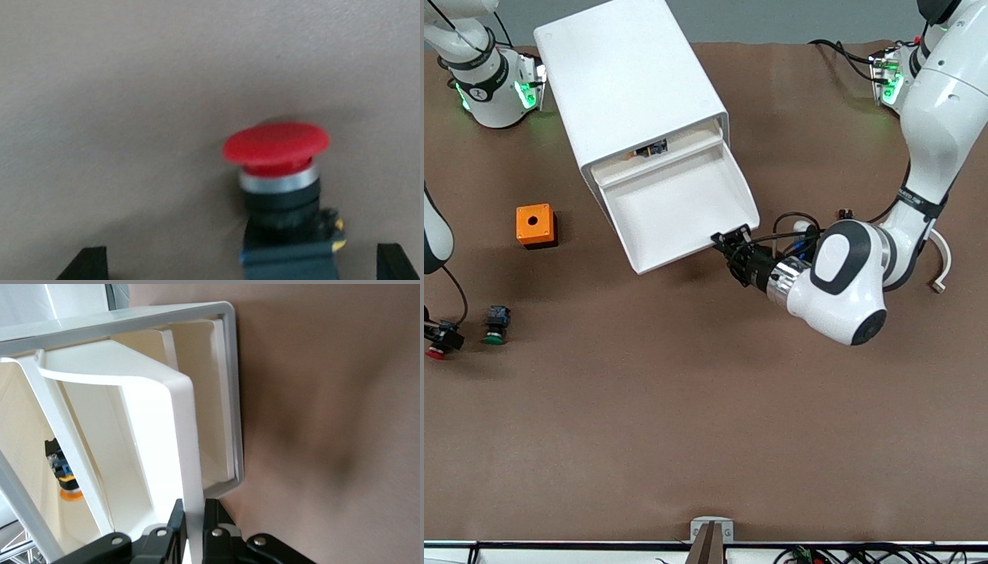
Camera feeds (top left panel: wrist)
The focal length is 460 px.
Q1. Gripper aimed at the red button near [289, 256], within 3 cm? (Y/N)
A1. Y.

